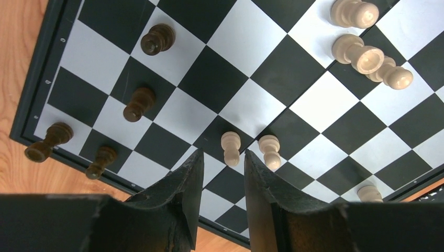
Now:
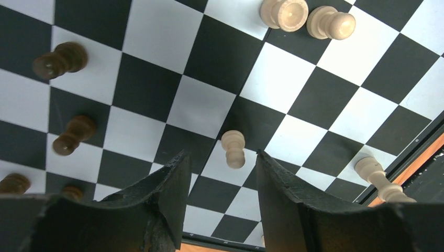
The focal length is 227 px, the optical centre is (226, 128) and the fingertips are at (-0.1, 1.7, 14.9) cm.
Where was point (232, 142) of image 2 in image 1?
[271, 146]
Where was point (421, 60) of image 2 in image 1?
[442, 118]
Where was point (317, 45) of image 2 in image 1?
[366, 84]
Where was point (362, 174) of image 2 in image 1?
[363, 199]
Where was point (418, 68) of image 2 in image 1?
[438, 124]
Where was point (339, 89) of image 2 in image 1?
[370, 124]
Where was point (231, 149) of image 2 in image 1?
[271, 152]
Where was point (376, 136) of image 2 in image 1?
[384, 170]
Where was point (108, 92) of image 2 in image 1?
[178, 74]
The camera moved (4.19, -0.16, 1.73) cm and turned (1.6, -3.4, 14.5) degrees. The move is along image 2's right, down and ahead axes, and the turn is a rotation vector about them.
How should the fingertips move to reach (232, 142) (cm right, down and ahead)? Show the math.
In image 1: (271, 146)
Lens distortion: small
Corrected for the turn = (271, 146) rotated by (-1.6, 3.4, -14.5) degrees = (289, 139)
Disparity in x = 289 − 232 = 57 px
Pixels from centre = 289 − 226 = 63 px
Depth = (focal length × move right − pixels from centre × move ahead) / disparity = (227 × 4.19 − 63 × 1.73) / 57 = (951.13 − 108.99) / 57 = 842.14 / 57 = 14.8 cm
Right of the camera = (x − centre x) × depth / focal length = (232 − 226) × 14.8 / 227 = 0.4 cm
Down from the camera = (y − centre y) × depth / focal length = (142 − 128) × 14.8 / 227 = 0.9 cm
From the fingertips = (right, down, depth) − fingertips = (0.4, 0.9, 14.8) − (-0.1, 1.7, 14.9) = (0.5, -0.8, -0.1) cm
Would closing now pinch that exact spot? maybe
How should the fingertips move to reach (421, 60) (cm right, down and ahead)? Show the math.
In image 1: (442, 118)
Lens distortion: small
Corrected for the turn = (442, 118) rotated by (-1.6, 3.4, -14.5) degrees = (459, 65)
Disparity in x = 459 − 421 = 38 px
Pixels from centre = 459 − 226 = 233 px
Depth = (focal length × move right − pixels from centre × move ahead) / disparity = (227 × 4.19 − 233 × 1.73) / 38 = (951.13 − 403.09) / 38 = 548.04 / 38 = 14.4 cm
Right of the camera ≈ 12.6 cm
Down from the camera ≈ -4.3 cm
From the fingertips = (right, down, depth) − fingertips = (12.6, -4.3, 14.4) − (-0.1, 1.7, 14.9) = (12.7, -6.0, -0.5) cm
Would closing now pinch that exact spot? no
